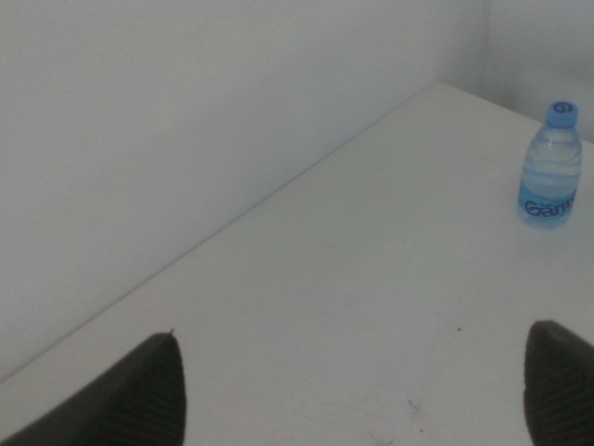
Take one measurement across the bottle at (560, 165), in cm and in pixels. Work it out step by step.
Real size ≈ 5.9 cm
Opposite edges: (525, 160), (580, 168)
Apparent size = sqrt((580 - 525)^2 + (168 - 160)^2) = 56 px
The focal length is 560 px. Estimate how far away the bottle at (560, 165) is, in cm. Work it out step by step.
Depth = focal length * real size / apparent size = 560 * 5.9 / 56 = 59.0 cm
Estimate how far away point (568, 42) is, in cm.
89.3
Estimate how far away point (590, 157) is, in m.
0.780
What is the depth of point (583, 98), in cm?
93.7
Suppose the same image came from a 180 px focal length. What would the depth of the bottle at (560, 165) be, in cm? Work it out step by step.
Depth = focal length * real size / apparent size = 180 * 5.9 / 56 = 19.0 cm
